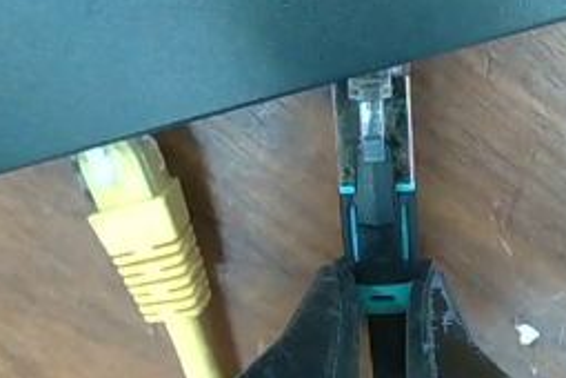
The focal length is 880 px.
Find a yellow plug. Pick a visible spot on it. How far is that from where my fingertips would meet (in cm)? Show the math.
Where the fingertips would meet: pixel (382, 286), depth ≈ 14.9 cm
Yellow plug: pixel (143, 227), depth ≈ 13.6 cm
Forward = object depth − fingertip depth = 13.6 − 14.9 = -1.3 cm
Right of the fingertips ≈ -3.7 cm
Down from the fingertips ≈ -1.1 cm
Distance = √(forward² + right² + down²) = √((-1.3)² + (-3.7)² + (-1.1)²) = 4.1 cm
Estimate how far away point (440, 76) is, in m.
0.14
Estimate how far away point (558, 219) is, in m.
0.15
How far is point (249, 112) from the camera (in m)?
0.15
